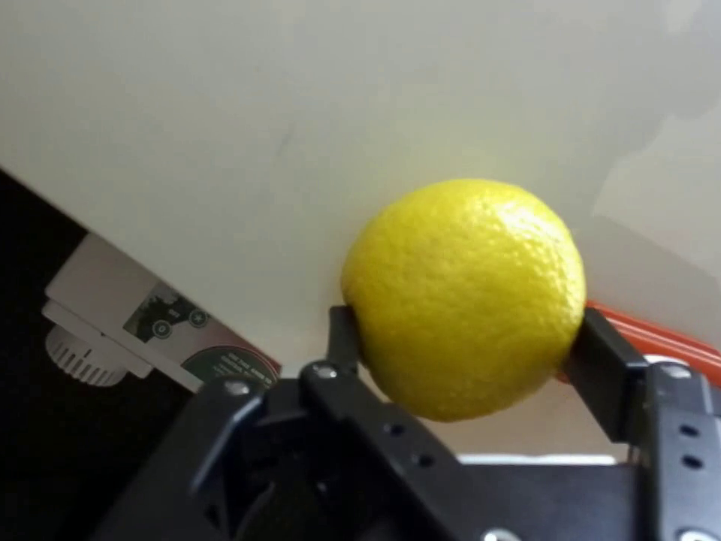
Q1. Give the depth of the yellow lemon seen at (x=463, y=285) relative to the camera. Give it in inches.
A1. 5.7 in

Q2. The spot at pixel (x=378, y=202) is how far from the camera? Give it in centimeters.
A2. 18.0 cm

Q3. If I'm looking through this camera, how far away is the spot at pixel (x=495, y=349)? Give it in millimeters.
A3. 145 mm

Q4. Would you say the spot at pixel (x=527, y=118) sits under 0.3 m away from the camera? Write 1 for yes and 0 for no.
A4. 1

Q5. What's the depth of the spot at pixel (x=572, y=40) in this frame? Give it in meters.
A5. 0.173 m

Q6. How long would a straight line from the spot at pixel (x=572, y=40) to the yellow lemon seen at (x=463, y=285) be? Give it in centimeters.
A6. 9.1 cm

